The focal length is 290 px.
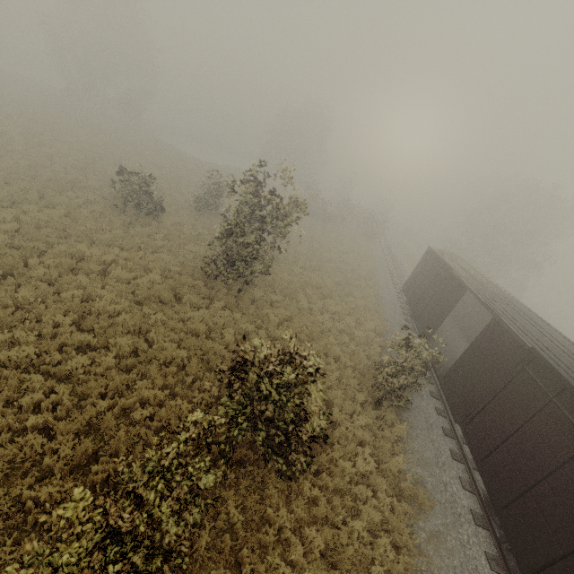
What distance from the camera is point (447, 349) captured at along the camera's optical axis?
15062 mm

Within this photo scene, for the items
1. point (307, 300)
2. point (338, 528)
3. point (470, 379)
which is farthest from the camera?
point (307, 300)

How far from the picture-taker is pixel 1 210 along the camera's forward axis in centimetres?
1367

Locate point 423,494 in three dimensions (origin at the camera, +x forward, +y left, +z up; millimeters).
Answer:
(8734, -4162, -6319)

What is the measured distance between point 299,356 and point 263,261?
703cm

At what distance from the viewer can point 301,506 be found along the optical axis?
7.34 metres

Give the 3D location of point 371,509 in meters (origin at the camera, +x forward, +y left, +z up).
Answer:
(7.52, -2.22, -5.84)

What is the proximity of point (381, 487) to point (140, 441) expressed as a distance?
22.9 feet

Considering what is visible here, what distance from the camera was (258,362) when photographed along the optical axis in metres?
6.71

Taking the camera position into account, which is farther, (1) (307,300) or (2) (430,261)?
(2) (430,261)

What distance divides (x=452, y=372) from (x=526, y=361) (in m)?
3.30

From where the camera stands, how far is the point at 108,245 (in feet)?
47.6

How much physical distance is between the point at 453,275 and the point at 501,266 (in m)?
25.7

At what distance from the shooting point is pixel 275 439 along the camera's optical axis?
7.16 m

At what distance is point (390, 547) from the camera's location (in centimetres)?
743

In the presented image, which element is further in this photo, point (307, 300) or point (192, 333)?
point (307, 300)

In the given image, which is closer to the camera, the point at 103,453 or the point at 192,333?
the point at 103,453

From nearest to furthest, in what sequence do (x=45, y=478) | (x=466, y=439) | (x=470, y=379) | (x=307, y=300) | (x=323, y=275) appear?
(x=45, y=478) < (x=466, y=439) < (x=470, y=379) < (x=307, y=300) < (x=323, y=275)

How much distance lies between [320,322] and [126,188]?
45.9 ft

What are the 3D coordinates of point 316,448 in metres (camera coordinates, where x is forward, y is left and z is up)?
(9.05, -0.92, -5.10)

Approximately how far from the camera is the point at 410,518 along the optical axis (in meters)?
8.16

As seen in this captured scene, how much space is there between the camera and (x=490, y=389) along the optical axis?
9.45 metres
